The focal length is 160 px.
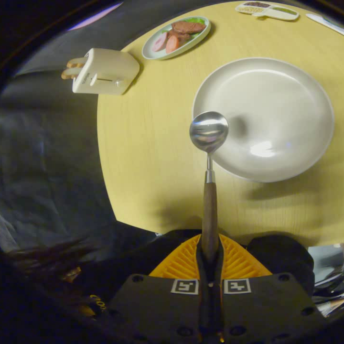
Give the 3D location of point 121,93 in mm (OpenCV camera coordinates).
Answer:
(-135, -210, 319)

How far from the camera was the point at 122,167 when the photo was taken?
0.341 m

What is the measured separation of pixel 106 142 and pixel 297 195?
0.417 meters

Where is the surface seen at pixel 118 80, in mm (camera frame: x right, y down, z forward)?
(-150, -252, 306)

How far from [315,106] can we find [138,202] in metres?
0.362

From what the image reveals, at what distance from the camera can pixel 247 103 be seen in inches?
6.20

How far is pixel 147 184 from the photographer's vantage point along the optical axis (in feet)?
0.977

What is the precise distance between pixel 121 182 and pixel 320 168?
1.234ft

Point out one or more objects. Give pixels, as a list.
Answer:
- spoon [208,157]

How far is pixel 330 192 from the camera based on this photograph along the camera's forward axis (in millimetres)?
113

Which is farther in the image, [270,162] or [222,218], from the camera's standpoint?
[222,218]

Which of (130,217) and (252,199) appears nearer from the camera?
(252,199)

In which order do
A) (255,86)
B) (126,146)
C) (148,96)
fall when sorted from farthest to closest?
1. (126,146)
2. (148,96)
3. (255,86)

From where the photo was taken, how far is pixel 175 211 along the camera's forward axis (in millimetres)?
268

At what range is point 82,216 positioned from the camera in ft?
1.681

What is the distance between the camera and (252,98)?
15.2 centimetres

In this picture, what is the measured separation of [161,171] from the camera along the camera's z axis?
10.60 inches

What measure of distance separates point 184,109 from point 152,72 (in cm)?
13.9
